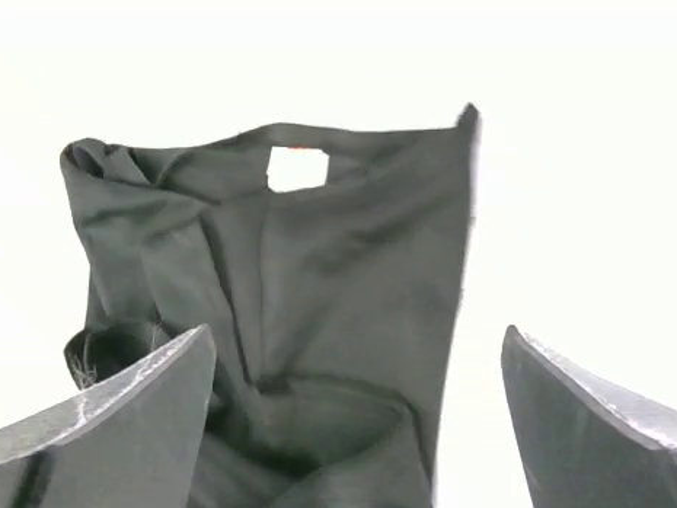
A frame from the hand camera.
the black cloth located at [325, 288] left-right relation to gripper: left
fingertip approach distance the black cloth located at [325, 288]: 9.2 cm
